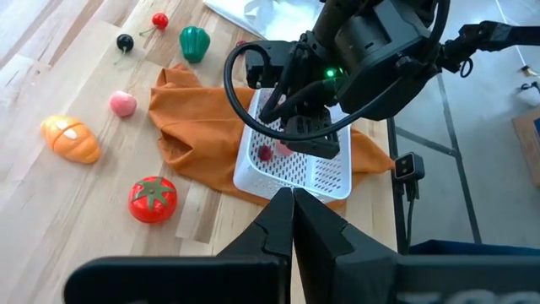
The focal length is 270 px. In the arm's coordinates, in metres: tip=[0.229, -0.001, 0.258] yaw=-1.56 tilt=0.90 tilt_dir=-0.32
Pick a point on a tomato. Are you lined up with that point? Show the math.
Tomato: at (152, 198)
Spot straight below the gripper: (196, 268)
Gap right in the image ≈ -0.064 m
Gap up in the image ≈ 0.065 m
Image right, in the arm's axes = (cos(yaw), sin(yaw)) = (cos(-1.56), sin(-1.56)) = (0.011, -1.000)
Image up, in the arm's axes = (-sin(yaw), cos(yaw)) = (1.000, 0.011)
Move = gap right × image right + gap up × image up = -0.064 × (0.011, -1.000) + 0.065 × (1.000, 0.011) = (0.064, 0.065) m
Goal = tip + move = (0.229, -0.001) + (0.064, 0.065) = (0.293, 0.064) m
Length of the move = √(0.064² + 0.065²) = 0.091 m
Lined up (within 0.02 m)? 0.091 ≥ 0.02, so no
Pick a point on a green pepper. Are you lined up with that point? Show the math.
Green pepper: at (194, 42)
Spot straight below the gripper: (196, 268)
Gap right in the image ≈ -0.051 m
Gap up in the image ≈ 0.331 m
Image right, in the arm's axes = (cos(yaw), sin(yaw)) = (cos(-1.56), sin(-1.56)) = (0.011, -1.000)
Image up, in the arm's axes = (-sin(yaw), cos(yaw)) = (1.000, 0.011)
Move = gap right × image right + gap up × image up = -0.051 × (0.011, -1.000) + 0.331 × (1.000, 0.011) = (0.330, 0.055) m
Goal = tip + move = (0.229, -0.001) + (0.330, 0.055) = (0.559, 0.054) m
Length of the move = √(0.330² + 0.055²) = 0.335 m
Lined up (within 0.02 m)? 0.335 ≥ 0.02, so no
